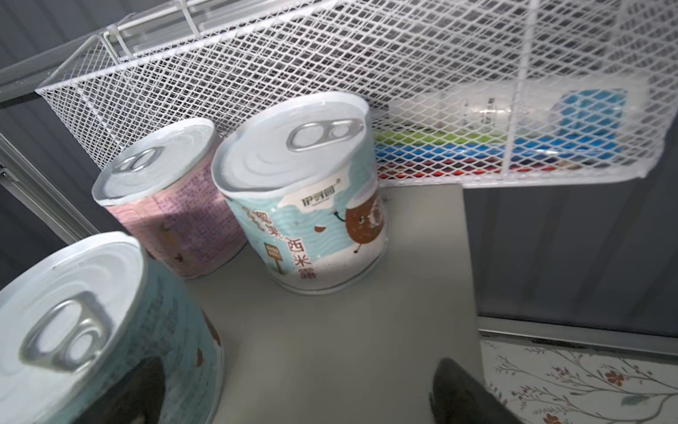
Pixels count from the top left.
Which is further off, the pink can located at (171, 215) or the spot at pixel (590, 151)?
spot at pixel (590, 151)
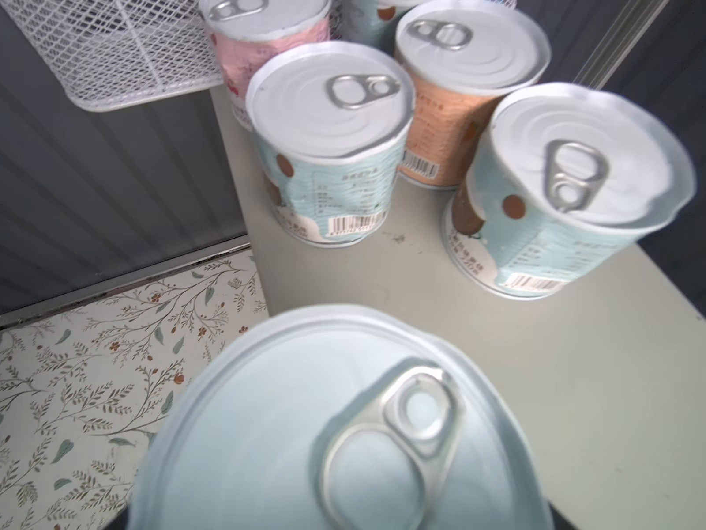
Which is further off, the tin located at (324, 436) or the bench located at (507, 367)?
bench
